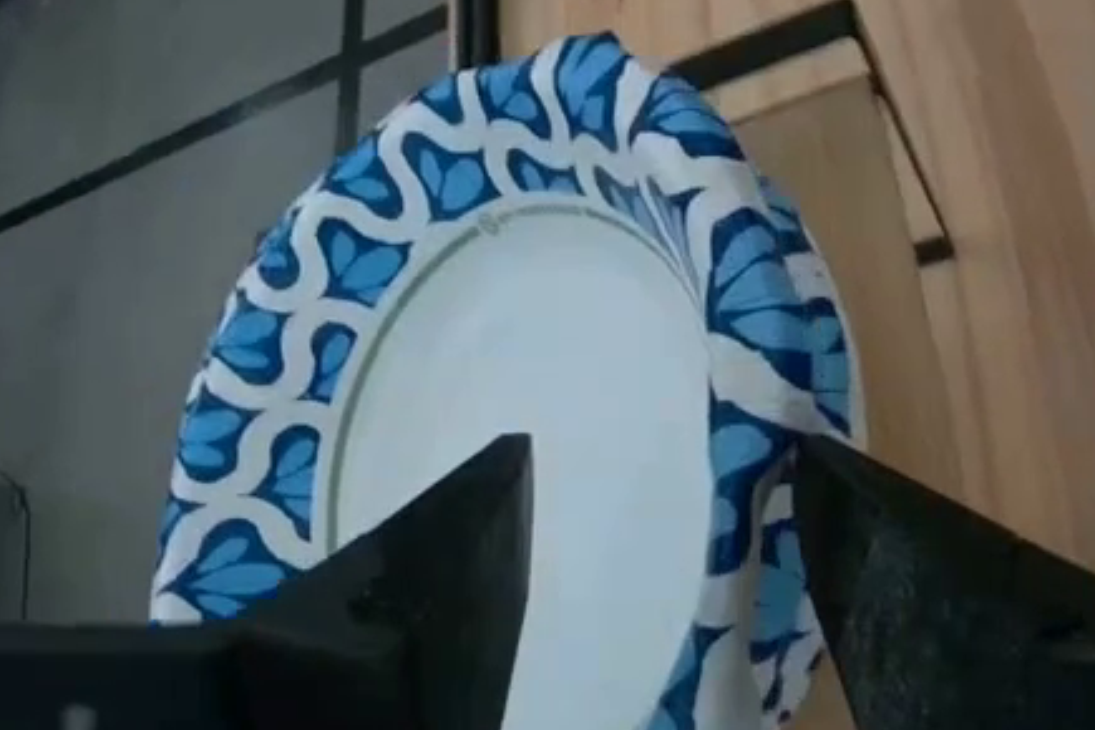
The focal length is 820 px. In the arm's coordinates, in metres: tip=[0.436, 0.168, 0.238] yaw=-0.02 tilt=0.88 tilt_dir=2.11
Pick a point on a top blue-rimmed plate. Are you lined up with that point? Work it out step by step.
Top blue-rimmed plate: pixel (524, 353)
Going straight down, the gripper lands at: (760, 504)
Error right in the image: about -0.076 m
Error up in the image: about 0.050 m
Image right, in the arm's axes = (cos(yaw), sin(yaw)) = (cos(-0.02), sin(-0.02)) = (1.000, -0.020)
Image up, in the arm's axes = (-sin(yaw), cos(yaw)) = (0.020, 1.000)
Move = error right * image right + error up * image up = -0.076 * (1.000, -0.020) + 0.050 * (0.020, 1.000) = (-0.075, 0.052) m
Target = tip + move = (0.436, 0.168) + (-0.075, 0.052) = (0.361, 0.220) m
Distance to move = sqrt((-0.075)^2 + 0.052^2) = 0.091 m
Lined up (within 0.02 m)? 0.091 >= 0.02, so no
